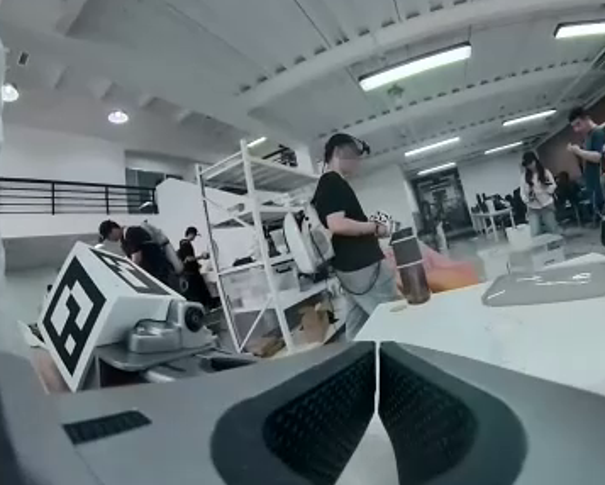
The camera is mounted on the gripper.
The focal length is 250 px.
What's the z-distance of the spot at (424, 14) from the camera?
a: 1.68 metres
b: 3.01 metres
a
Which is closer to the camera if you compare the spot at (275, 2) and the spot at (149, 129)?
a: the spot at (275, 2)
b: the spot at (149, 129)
a
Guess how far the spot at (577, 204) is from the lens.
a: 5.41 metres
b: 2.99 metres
b
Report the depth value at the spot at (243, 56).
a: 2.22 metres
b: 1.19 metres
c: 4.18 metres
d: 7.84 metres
a
